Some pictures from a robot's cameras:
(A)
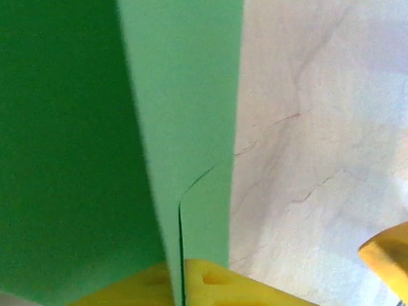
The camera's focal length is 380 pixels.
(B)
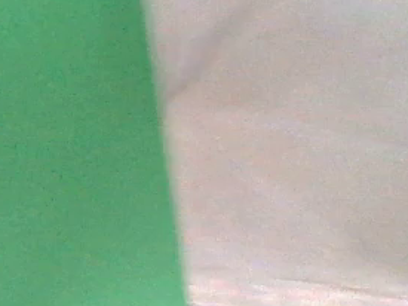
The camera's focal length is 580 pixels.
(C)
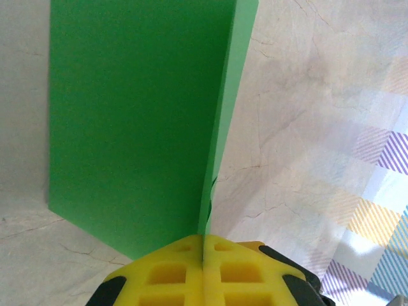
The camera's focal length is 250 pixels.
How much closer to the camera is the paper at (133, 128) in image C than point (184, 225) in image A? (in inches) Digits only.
1.2

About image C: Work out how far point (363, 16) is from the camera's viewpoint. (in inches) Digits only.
9.1

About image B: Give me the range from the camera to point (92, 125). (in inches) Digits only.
4.8

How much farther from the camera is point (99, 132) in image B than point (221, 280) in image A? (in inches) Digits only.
1.6

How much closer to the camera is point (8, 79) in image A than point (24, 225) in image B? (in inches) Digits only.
2.7

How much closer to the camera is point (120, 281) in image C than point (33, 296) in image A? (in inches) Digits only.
1.1

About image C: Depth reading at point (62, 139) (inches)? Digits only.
3.5

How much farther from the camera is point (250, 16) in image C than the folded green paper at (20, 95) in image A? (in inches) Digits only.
2.3

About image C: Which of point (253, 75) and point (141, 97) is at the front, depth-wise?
point (141, 97)

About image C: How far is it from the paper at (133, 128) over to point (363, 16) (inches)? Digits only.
10.0

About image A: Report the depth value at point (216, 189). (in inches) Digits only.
5.5

